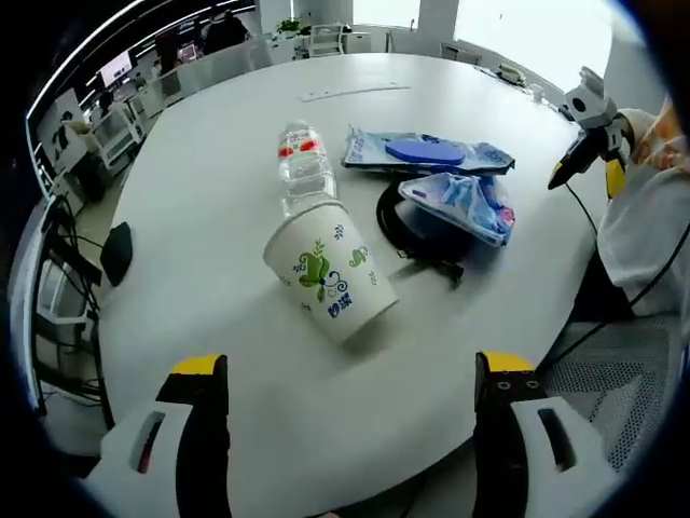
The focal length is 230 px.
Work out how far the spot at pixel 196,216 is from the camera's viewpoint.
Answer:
0.23 meters
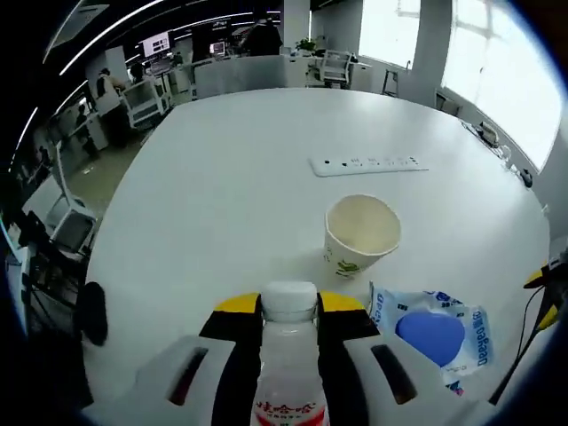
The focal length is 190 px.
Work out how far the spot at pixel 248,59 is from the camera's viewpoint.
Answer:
0.64 meters
